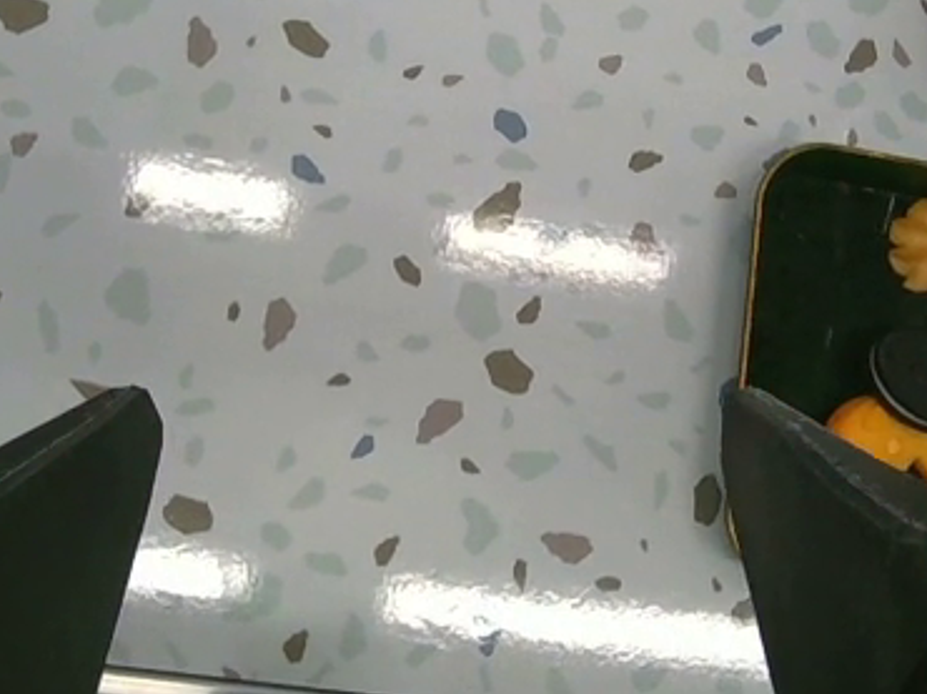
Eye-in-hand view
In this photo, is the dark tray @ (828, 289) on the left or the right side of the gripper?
right
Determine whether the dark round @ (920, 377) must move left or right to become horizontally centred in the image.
left
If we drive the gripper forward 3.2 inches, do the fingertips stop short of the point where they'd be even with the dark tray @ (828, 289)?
yep
